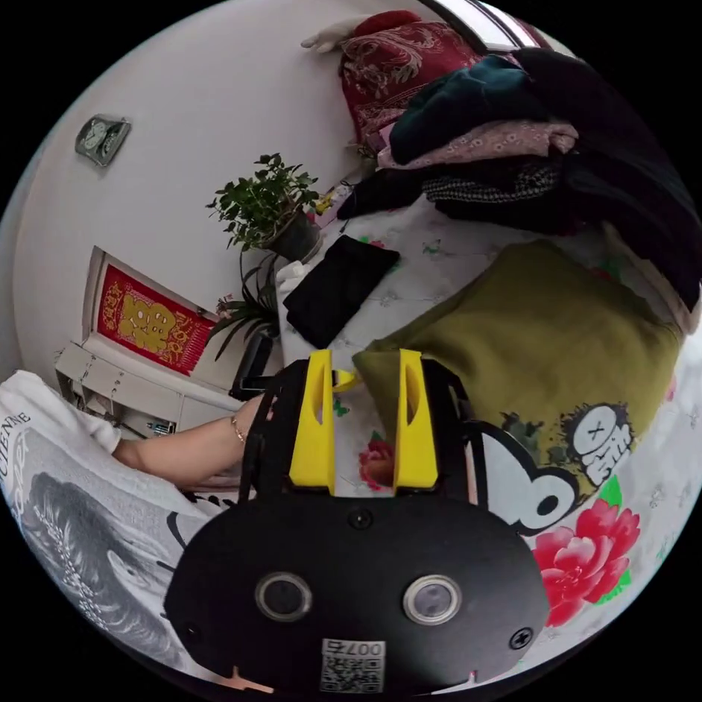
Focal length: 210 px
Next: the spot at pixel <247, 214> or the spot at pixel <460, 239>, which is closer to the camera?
The spot at pixel <460, 239>.
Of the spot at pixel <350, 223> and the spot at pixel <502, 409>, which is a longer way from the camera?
The spot at pixel <350, 223>.
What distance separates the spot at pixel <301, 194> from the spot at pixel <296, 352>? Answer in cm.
69 cm.
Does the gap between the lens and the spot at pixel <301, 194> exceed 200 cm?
No.
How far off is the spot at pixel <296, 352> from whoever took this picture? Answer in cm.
66 cm.
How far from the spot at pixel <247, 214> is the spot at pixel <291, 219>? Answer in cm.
21 cm.
